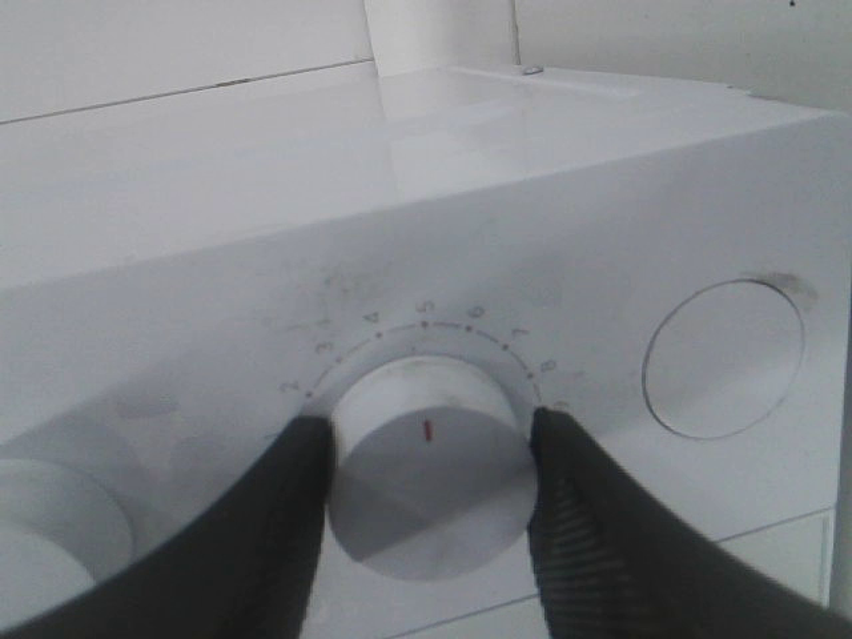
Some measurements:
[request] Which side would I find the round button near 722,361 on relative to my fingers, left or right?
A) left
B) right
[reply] B
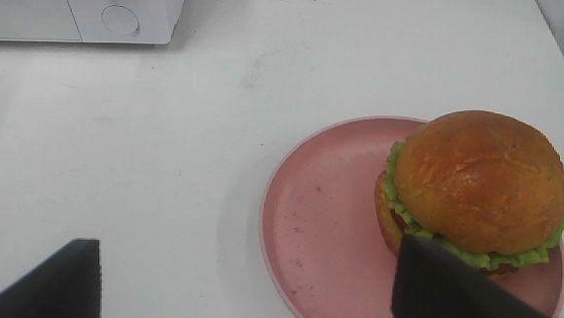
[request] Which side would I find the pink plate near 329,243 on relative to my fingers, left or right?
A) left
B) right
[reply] B
